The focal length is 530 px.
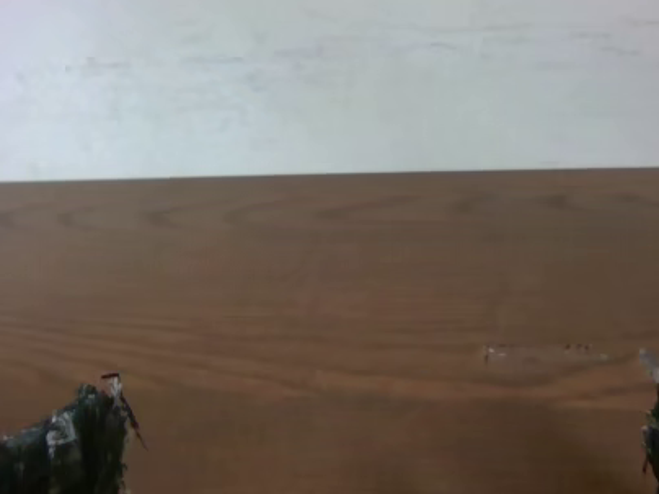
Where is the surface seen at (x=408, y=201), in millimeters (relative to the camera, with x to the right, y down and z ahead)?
(84, -48, 553)

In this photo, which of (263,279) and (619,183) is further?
(619,183)

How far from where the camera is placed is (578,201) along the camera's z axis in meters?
0.508

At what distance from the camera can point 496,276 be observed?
417mm

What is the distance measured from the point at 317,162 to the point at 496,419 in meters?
0.409

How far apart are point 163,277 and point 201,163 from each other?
232 mm

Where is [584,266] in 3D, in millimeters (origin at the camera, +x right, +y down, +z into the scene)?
(207, 16, 412)

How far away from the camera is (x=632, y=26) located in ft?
1.617

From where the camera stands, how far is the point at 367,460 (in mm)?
288

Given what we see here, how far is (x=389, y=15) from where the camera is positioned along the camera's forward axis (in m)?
0.538

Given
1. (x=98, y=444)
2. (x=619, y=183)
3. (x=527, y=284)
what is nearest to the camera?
(x=98, y=444)

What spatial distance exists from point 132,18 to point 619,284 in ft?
1.836

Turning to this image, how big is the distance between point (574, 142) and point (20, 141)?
0.683 m

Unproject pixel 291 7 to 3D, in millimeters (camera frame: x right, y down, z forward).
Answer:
(-39, -250, 555)

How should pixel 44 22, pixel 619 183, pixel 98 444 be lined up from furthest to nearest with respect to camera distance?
pixel 44 22 > pixel 619 183 > pixel 98 444

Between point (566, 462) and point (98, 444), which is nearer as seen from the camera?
point (98, 444)

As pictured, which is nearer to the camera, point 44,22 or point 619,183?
point 619,183

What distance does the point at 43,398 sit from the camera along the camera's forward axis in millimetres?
366

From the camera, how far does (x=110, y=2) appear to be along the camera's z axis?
594mm

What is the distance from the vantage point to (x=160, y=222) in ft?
1.899

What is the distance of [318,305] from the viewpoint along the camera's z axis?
0.415m

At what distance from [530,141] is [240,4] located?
13.60 inches

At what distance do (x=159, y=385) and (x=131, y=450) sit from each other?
5.2 cm
